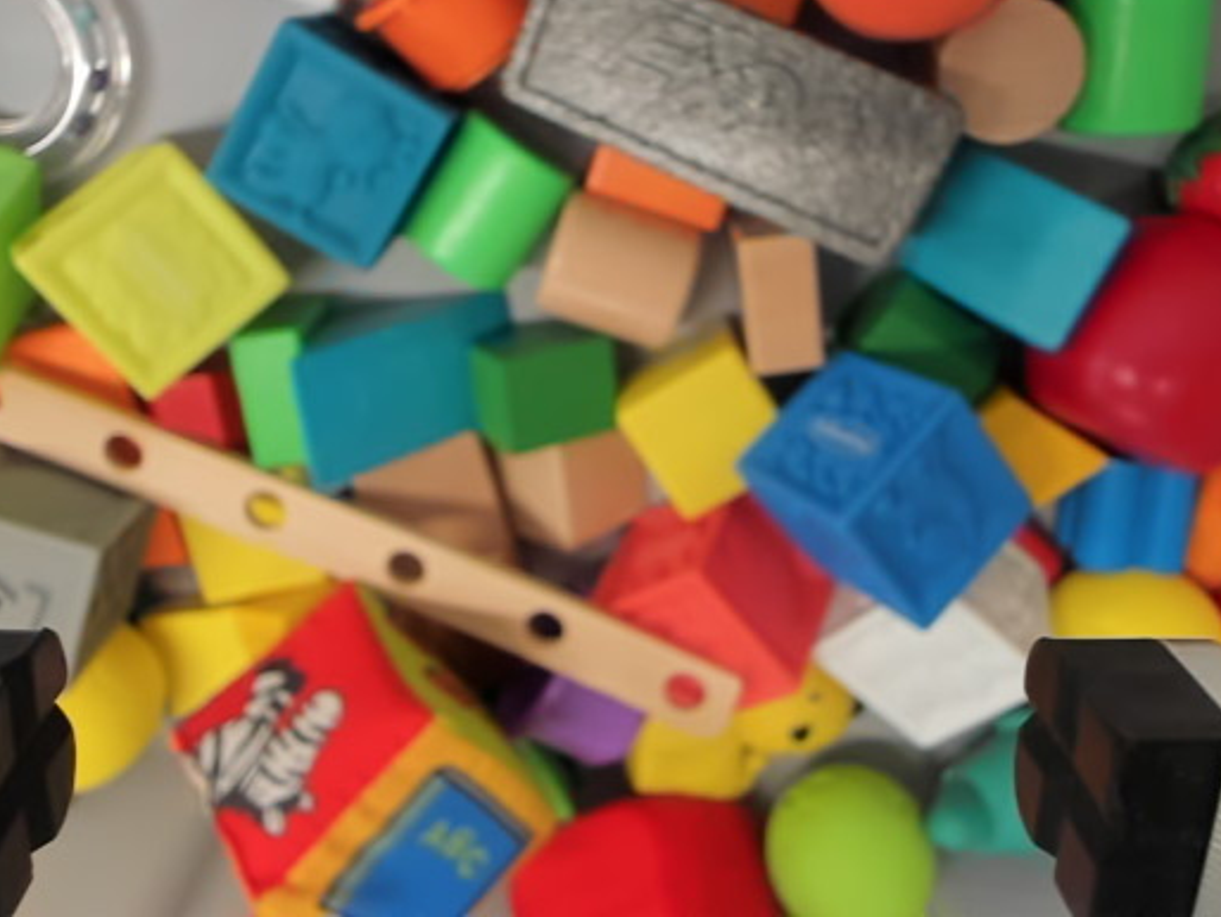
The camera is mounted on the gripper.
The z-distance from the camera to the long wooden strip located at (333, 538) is 401 millimeters.
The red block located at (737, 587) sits 390 millimeters from the camera.
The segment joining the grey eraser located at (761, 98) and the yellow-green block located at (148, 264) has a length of 188 millimeters.
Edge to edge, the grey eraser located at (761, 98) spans 50 millimeters.
